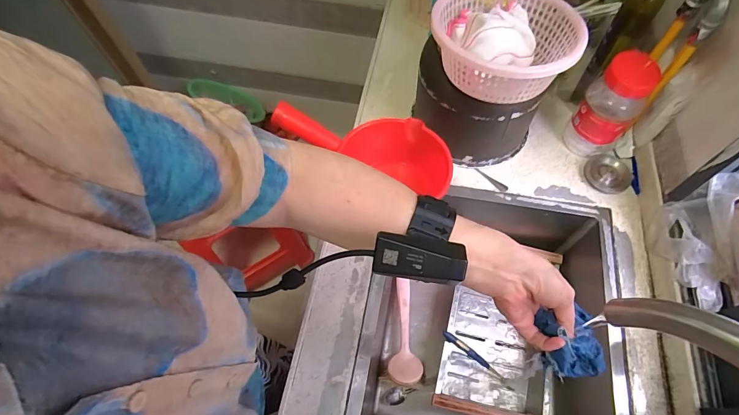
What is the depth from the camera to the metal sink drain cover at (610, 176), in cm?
67.6
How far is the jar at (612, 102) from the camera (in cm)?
63.8
